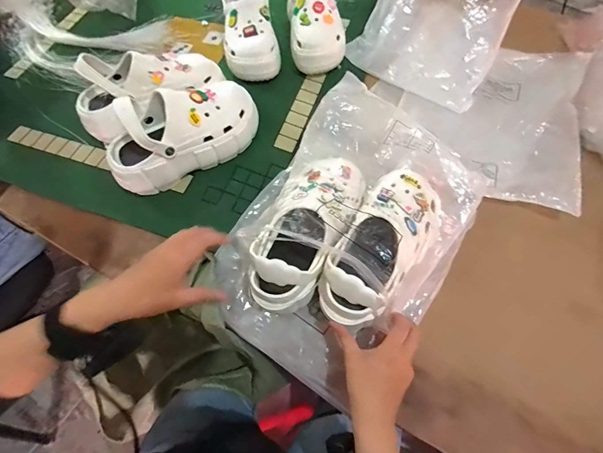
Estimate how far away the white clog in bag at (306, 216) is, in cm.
47.7
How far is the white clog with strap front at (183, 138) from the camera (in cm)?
56.1
